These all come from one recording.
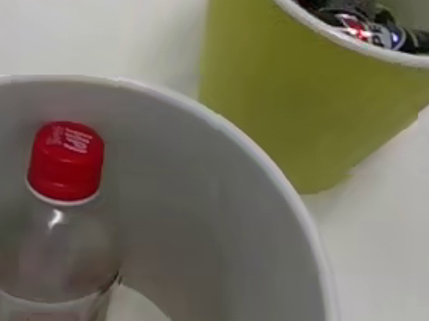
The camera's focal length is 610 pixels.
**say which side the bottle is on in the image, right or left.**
left

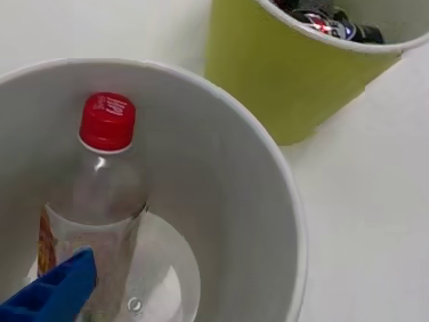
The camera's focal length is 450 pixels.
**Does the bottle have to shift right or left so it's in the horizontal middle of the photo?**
right

